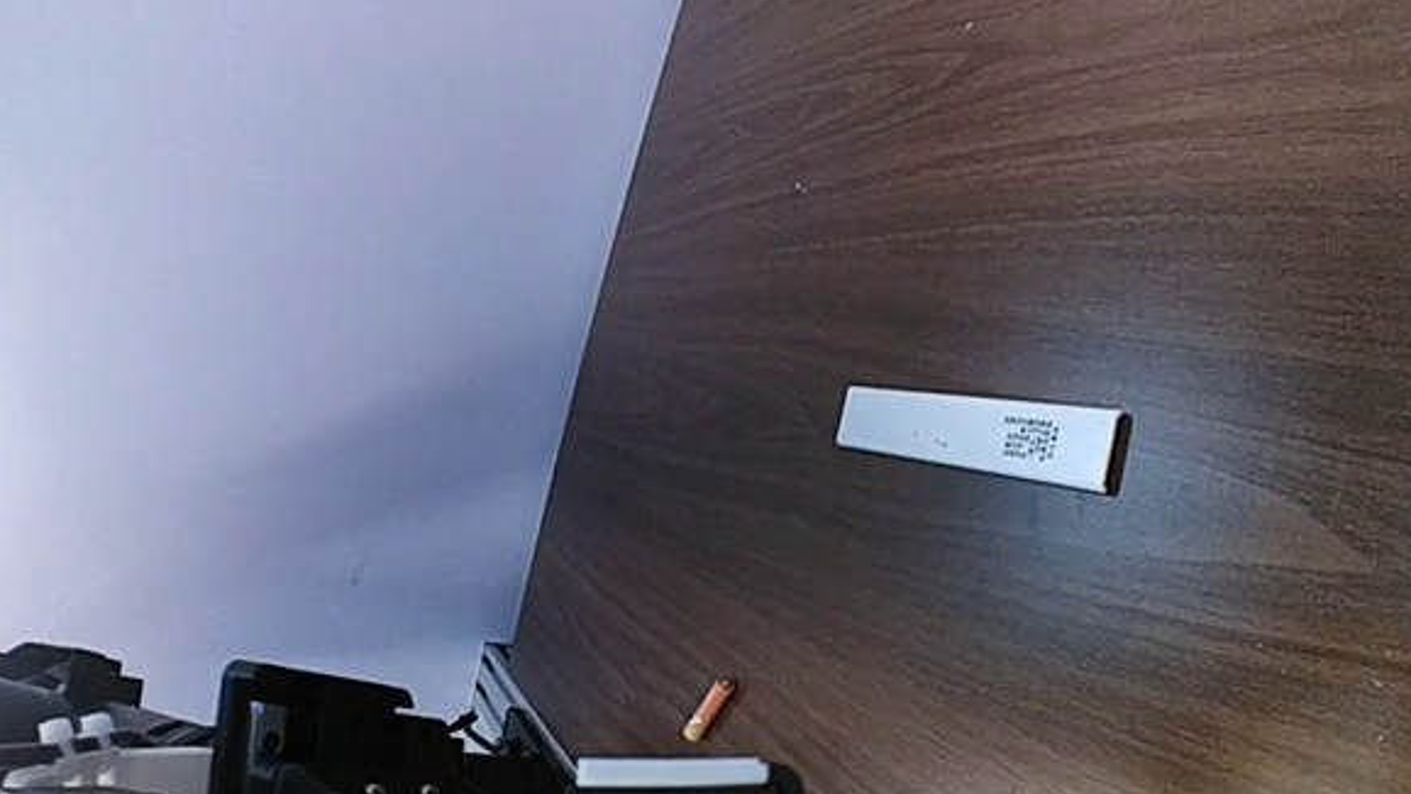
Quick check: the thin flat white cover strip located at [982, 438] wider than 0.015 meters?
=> yes
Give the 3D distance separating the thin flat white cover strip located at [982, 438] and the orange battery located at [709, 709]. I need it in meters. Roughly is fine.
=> 0.21 meters or so.
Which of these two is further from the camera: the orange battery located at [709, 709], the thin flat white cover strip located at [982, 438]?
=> My answer is the orange battery.
